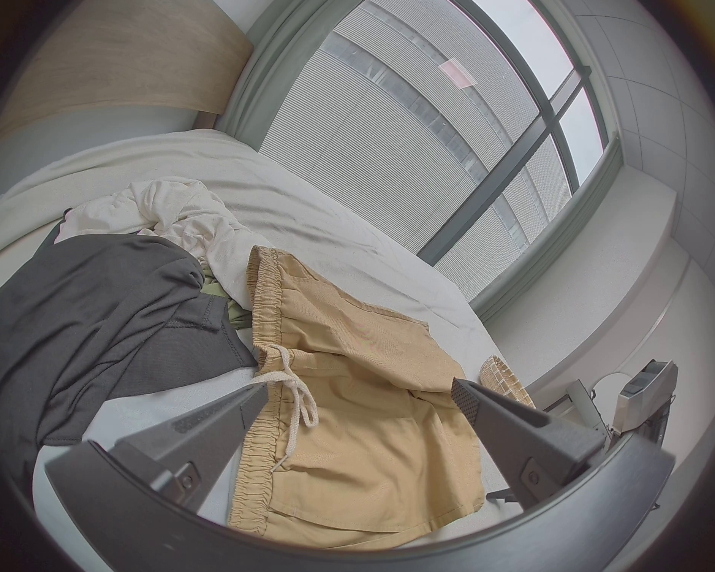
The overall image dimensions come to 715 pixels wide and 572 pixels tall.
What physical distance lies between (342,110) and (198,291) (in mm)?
1181

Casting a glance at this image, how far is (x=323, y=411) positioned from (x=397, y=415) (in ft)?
0.374

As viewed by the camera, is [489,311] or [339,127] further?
[489,311]

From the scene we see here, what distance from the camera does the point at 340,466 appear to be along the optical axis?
0.530 feet

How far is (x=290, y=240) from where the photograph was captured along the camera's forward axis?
0.423 meters

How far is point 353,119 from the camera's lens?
2.909 ft

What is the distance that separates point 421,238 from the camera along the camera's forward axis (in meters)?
1.414

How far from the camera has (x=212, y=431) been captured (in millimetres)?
44

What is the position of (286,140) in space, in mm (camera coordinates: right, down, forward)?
(-390, -803, 896)

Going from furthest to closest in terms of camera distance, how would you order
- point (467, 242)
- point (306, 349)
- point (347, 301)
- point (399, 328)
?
point (467, 242) → point (399, 328) → point (347, 301) → point (306, 349)

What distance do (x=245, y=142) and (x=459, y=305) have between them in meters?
1.473

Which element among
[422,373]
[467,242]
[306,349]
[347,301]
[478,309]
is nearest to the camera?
[306,349]

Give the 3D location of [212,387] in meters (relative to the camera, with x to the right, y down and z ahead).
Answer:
(-0.119, 0.084, 0.127)

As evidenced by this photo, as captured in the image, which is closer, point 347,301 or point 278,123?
point 347,301

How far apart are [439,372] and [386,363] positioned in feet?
0.510

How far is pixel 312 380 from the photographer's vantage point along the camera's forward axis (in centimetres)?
20.3

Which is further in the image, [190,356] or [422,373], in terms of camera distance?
[422,373]

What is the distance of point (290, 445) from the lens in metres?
0.141

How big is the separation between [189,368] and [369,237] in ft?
2.679

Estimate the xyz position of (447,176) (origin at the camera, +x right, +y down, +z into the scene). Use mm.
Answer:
(604, -736, 1146)

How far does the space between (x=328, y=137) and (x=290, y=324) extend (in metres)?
1.141

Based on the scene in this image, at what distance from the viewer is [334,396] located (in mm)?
215

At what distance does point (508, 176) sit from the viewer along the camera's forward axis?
3.438ft
